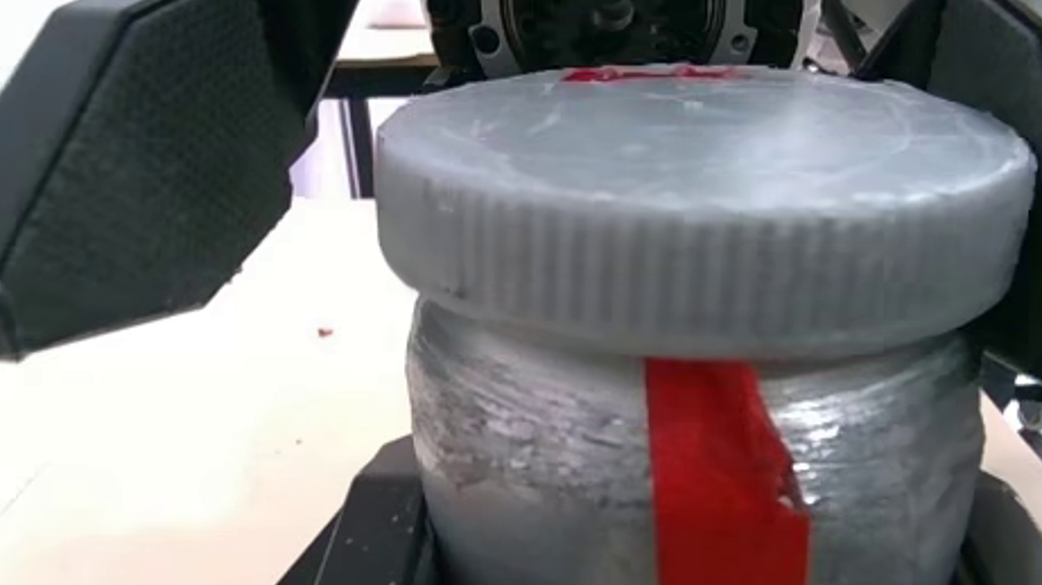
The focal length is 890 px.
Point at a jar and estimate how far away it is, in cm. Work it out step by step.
Pixel: (550, 529)
Edge pixels: (428, 499), (973, 499)
Apparent span = 973 − 428 = 545 px
Physical span ≈ 4.1 cm
Distance from the camera = focal length × physical span / apparent span = 890 × 4.1 / 545 = 6.7 cm
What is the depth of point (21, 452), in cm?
35.3
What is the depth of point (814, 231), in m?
0.05
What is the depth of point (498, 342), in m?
0.06
